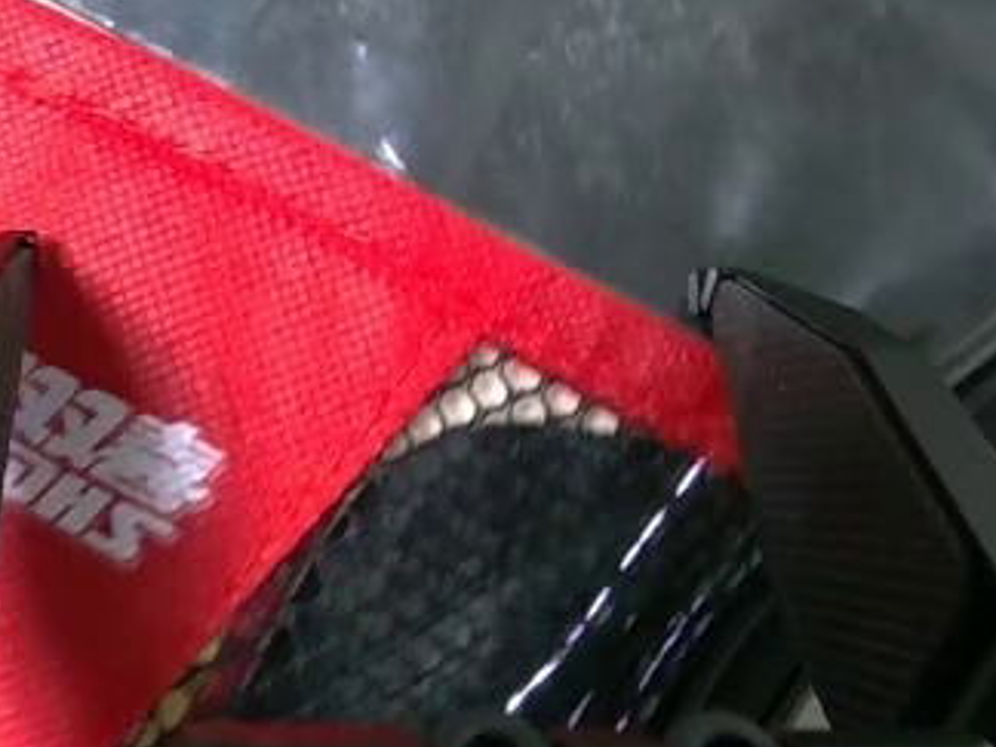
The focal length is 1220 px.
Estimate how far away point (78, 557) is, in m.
0.134
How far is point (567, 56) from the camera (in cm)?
13.4
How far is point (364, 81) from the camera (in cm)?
13.8
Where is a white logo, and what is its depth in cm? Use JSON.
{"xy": [112, 478], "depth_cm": 13.4}
